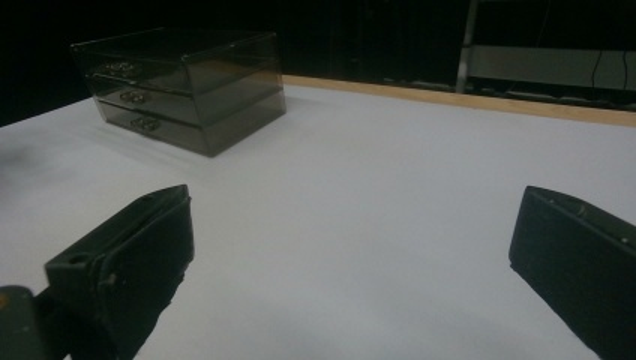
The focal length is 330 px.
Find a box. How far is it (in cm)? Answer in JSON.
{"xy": [183, 84], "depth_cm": 31.3}
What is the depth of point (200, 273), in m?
0.22
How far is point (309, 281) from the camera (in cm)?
21.0
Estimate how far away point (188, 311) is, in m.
0.20
